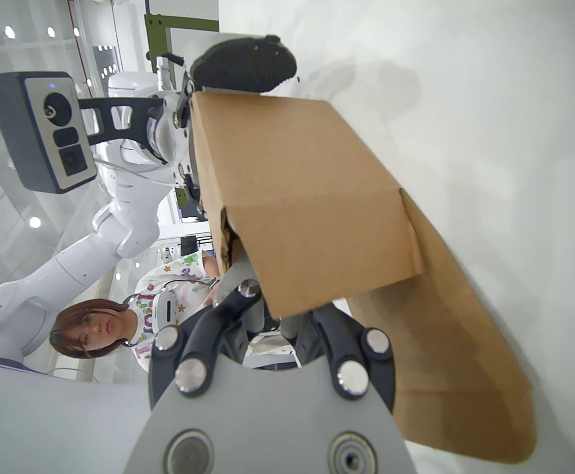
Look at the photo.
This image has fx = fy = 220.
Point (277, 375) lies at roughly 6 cm from the camera.
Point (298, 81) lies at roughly 16 cm from the camera.
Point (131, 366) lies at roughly 311 cm from the camera.
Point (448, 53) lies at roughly 6 cm from the camera.
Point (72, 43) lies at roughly 402 cm from the camera.
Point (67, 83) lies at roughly 11 cm from the camera.
